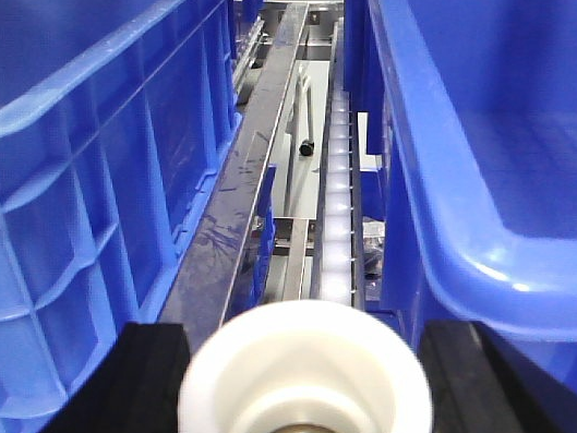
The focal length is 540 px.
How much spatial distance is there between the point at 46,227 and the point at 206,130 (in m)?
0.26

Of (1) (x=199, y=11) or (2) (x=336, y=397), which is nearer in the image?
(2) (x=336, y=397)

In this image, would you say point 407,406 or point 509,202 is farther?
point 509,202

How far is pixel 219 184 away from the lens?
0.42 metres

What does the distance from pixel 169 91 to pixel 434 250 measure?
268 mm

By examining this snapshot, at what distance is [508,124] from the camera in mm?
523

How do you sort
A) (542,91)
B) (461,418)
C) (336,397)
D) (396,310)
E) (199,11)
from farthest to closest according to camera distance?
(542,91), (199,11), (396,310), (336,397), (461,418)

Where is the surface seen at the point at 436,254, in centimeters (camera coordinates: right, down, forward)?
(3.5, 0.9, 12.7)

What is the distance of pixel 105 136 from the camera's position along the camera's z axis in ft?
0.83

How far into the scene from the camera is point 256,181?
428 mm

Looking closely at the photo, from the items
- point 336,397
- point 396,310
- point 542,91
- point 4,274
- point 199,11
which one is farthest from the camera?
point 542,91

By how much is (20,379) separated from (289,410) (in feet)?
0.63

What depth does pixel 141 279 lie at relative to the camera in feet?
1.03

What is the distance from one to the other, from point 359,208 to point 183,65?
180 mm

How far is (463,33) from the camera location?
495mm

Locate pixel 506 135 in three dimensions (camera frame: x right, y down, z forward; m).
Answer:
(0.207, -0.077, 0.506)

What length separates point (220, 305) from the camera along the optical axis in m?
0.29

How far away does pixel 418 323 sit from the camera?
0.17m

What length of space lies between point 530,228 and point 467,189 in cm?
30.0

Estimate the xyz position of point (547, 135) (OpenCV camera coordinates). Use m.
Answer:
(0.244, -0.076, 0.503)

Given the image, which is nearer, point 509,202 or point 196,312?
point 196,312

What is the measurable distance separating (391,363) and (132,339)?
4.7 centimetres

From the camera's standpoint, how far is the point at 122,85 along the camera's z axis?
273 millimetres
